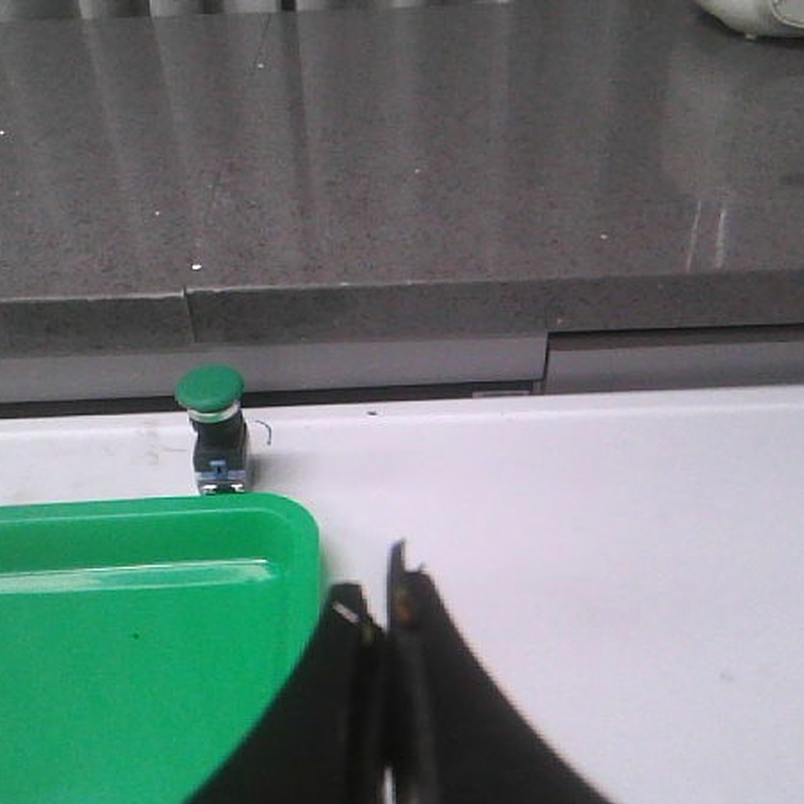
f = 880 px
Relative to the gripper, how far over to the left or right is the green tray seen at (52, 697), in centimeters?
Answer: left: 15.3
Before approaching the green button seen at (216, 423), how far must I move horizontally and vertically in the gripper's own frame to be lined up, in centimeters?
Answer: left: 9.0 and down: 10.9
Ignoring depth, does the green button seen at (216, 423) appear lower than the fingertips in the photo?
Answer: no
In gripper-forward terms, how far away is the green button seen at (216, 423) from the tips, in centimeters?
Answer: 35.7
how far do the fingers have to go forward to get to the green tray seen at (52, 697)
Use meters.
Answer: 0.244
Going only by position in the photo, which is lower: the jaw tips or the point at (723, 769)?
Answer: the point at (723, 769)
